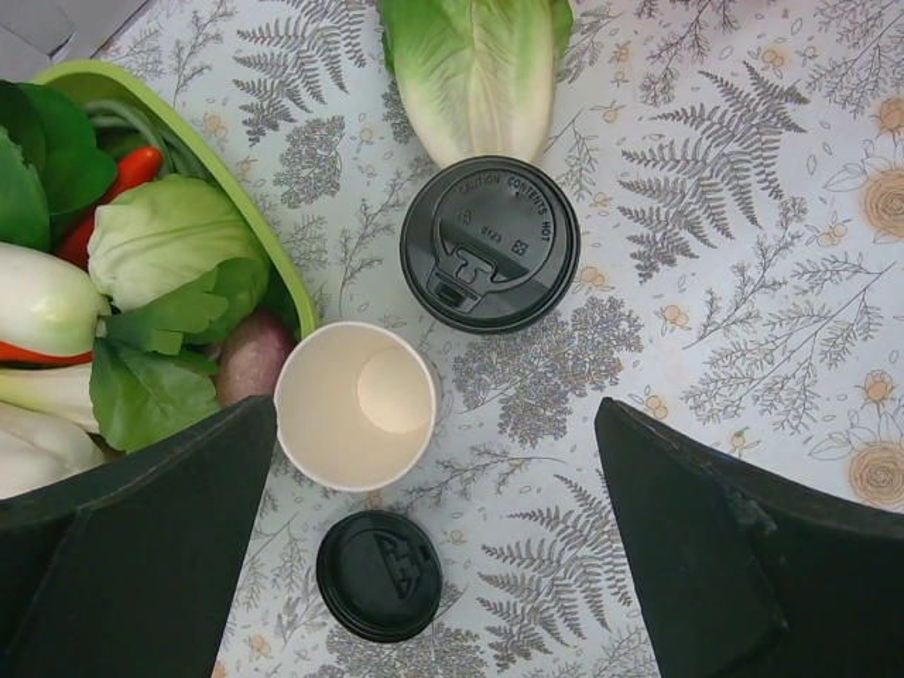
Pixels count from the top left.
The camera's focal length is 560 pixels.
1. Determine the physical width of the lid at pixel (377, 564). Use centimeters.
8.8
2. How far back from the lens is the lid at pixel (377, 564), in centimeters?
39.0
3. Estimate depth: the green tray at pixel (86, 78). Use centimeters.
35.1
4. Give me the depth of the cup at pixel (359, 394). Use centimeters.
39.4
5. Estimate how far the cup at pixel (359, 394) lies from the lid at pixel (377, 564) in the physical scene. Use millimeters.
120
